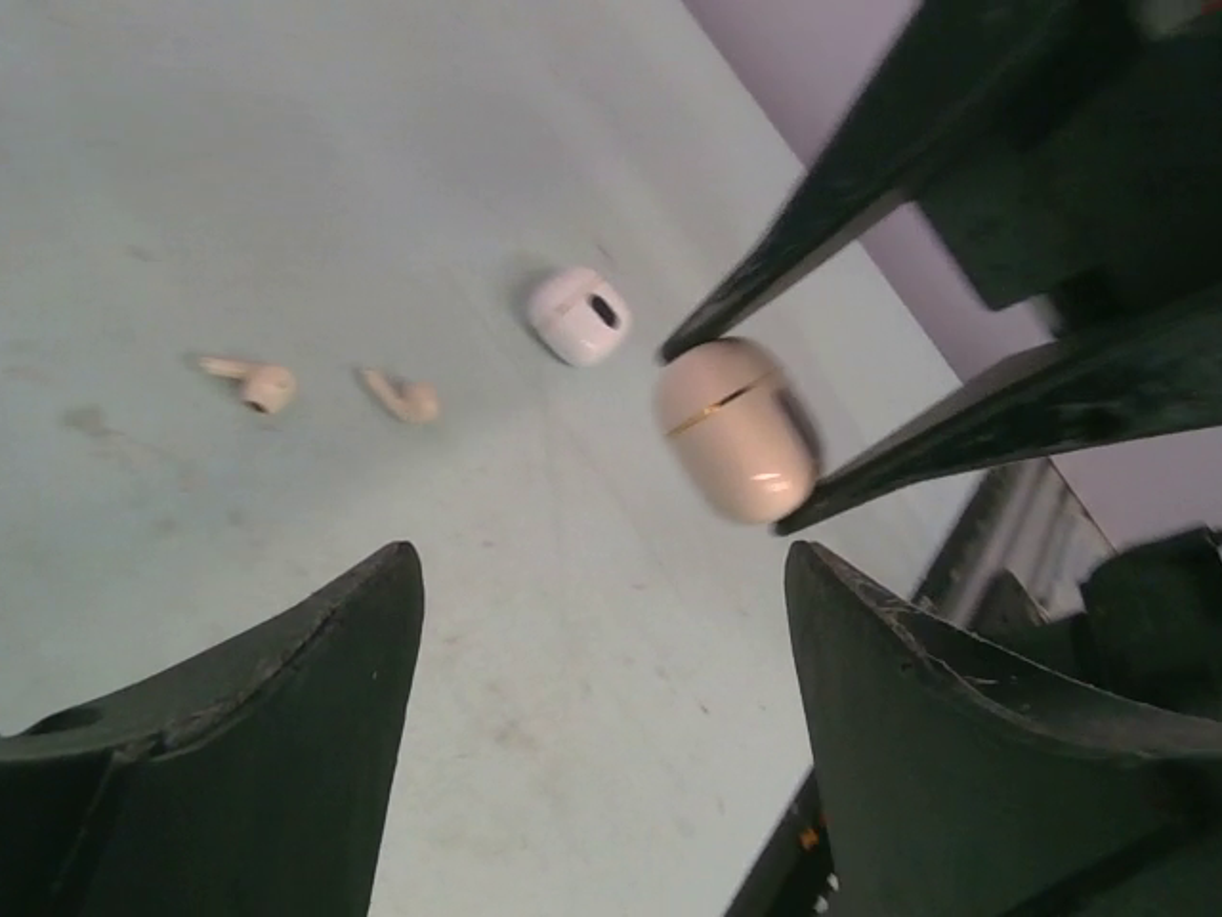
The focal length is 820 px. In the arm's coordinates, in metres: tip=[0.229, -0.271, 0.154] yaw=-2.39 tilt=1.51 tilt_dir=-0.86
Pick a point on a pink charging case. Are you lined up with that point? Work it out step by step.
Pink charging case: pixel (732, 419)
Spot straight below the gripper: (314, 748)
Offset right in the picture ~ 0.030 m
Offset up in the picture ~ 0.040 m
Picture right, in the arm's axes = (cos(yaw), sin(yaw)) = (cos(-2.39), sin(-2.39)) = (-0.731, -0.683)
Picture up, in the arm's axes = (-sin(yaw), cos(yaw)) = (0.683, -0.731)
Move = offset right * picture right + offset up * picture up = 0.030 * (-0.731, -0.683) + 0.040 * (0.683, -0.731) = (0.005, -0.050) m
Target = tip + move = (0.229, -0.271) + (0.005, -0.050) = (0.234, -0.321) m
Distance to move = sqrt(0.005**2 + (-0.050)**2) = 0.050 m
Lined up (within 0.02 m)? 0.050 >= 0.02, so no
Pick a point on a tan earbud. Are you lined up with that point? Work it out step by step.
Tan earbud: pixel (405, 400)
Spot straight below the gripper: (314, 748)
Offset right in the picture ~ 0.006 m
Offset up in the picture ~ 0.133 m
Picture right, in the arm's axes = (cos(yaw), sin(yaw)) = (cos(-2.39), sin(-2.39)) = (-0.731, -0.683)
Picture up, in the arm's axes = (-sin(yaw), cos(yaw)) = (0.683, -0.731)
Move = offset right * picture right + offset up * picture up = 0.006 * (-0.731, -0.683) + 0.133 * (0.683, -0.731) = (0.086, -0.101) m
Target = tip + move = (0.229, -0.271) + (0.086, -0.101) = (0.315, -0.372) m
Distance to move = sqrt(0.086**2 + (-0.101)**2) = 0.133 m
Lined up (within 0.02 m)? 0.133 >= 0.02, so no
